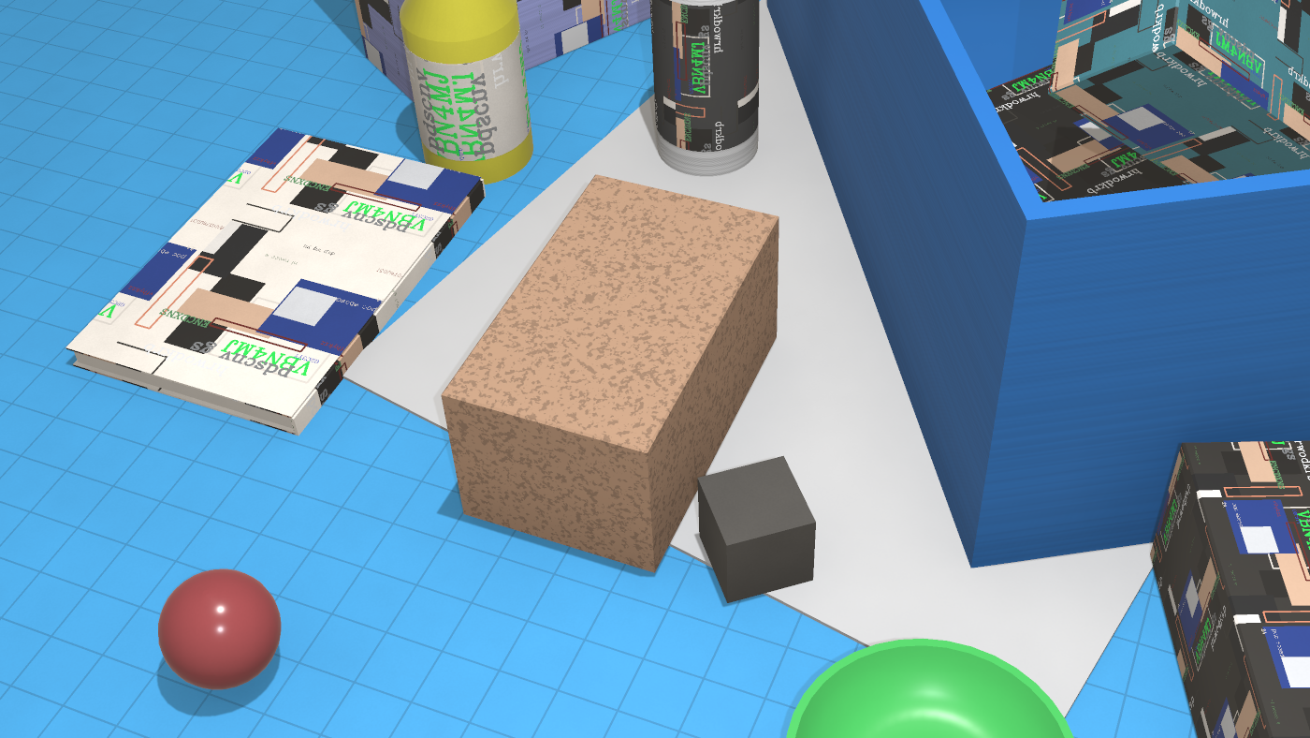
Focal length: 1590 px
From the lens, the ball at (219,629) is about 21.7in away.
Relative to the camera, the block at (756,528) sits at a depth of 22.7in.
Along the camera's viewing axis, the book at (280,279) is 28.4in out.
Checking the point at (884,327) against the point at (1286,98), the one with less depth is the point at (1286,98).
